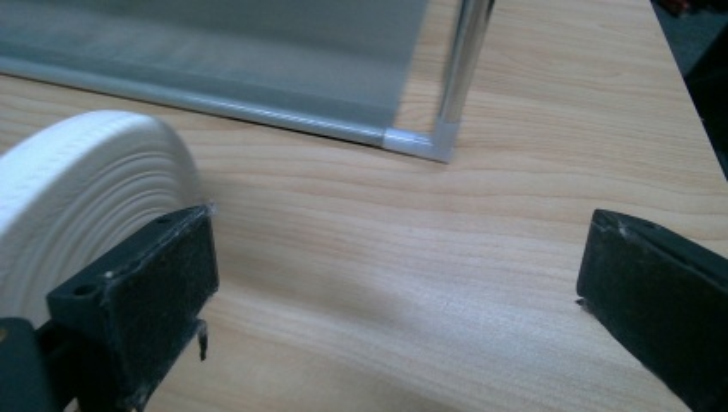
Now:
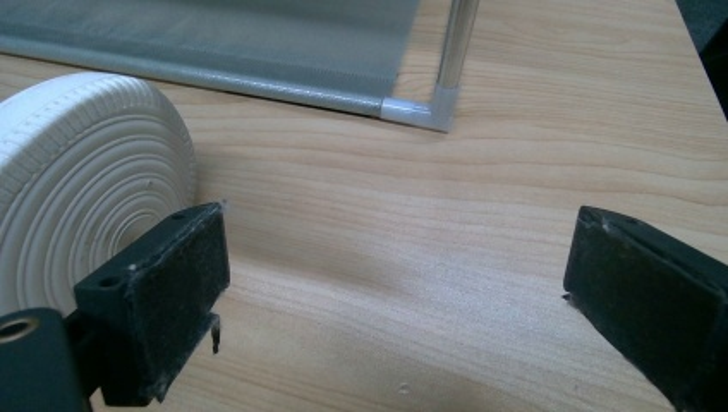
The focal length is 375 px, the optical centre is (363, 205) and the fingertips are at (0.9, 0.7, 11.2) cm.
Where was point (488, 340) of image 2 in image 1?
[489, 375]
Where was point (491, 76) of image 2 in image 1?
[490, 107]
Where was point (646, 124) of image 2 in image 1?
[639, 157]
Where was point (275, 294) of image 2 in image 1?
[278, 327]
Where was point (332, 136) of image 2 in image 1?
[334, 165]
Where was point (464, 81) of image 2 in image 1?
[464, 112]
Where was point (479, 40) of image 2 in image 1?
[478, 70]
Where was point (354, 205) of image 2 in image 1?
[356, 235]
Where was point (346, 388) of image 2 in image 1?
out of view
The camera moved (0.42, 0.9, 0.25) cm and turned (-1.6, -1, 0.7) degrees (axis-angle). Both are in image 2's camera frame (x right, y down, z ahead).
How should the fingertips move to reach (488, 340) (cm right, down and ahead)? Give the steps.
Match in image 1: (489, 375)
Lens distortion: small
Without the rotation = (489, 375) rotated by (1.6, 1, -0.7) degrees = (497, 362)
Parallax in y = 362 - 340 = 22 px
Pixels from centre = 362 - 205 = 157 px
Depth = (focal length × move down - pixels from centre × move ahead) / parallax = (375 × 0.9 - 157 × 0.25) / 22 = (337.5 - 39.25) / 22 = 298.25 / 22 = 13.6 cm
Right of the camera = (x - centre x) × depth / focal length = (488 - 363) × 13.6 / 375 = 4.5 cm
Down from the camera = (y - centre y) × depth / focal length = (340 - 205) × 13.6 / 375 = 4.9 cm
Offset = (right, down, depth) - fingertips = (4.5, 4.9, 13.6) - (0.9, 0.7, 11.2) = (3.6, 4.2, 2.4) cm
If I closed now, would that point be between the fingertips? no
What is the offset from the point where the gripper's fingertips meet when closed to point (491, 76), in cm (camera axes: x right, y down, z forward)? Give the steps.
Match in image 1: (490, 107)
Lens distortion: small
Without the rotation = (490, 107) rotated by (1.6, 1, -0.7) degrees = (497, 93)
Parallax in y = 93 - 76 = 17 px
Pixels from centre = 93 - 205 = -112 px
Depth = (focal length × move down - pixels from centre × move ahead) / parallax = (375 × 0.9 - (-112) × 0.25) / 17 = (337.5 - (-28)) / 17 = 365.5 / 17 = 21.5 cm
Right of the camera = (x - centre x) × depth / focal length = (491 - 363) × 21.5 / 375 = 7.3 cm
Down from the camera = (y - centre y) × depth / focal length = (76 - 205) × 21.5 / 375 = -7.4 cm
Offset = (right, down, depth) - fingertips = (7.3, -7.4, 21.5) - (0.9, 0.7, 11.2) = (6.4, -8.1, 10.3) cm
If I closed now, would that point be between the fingertips? no
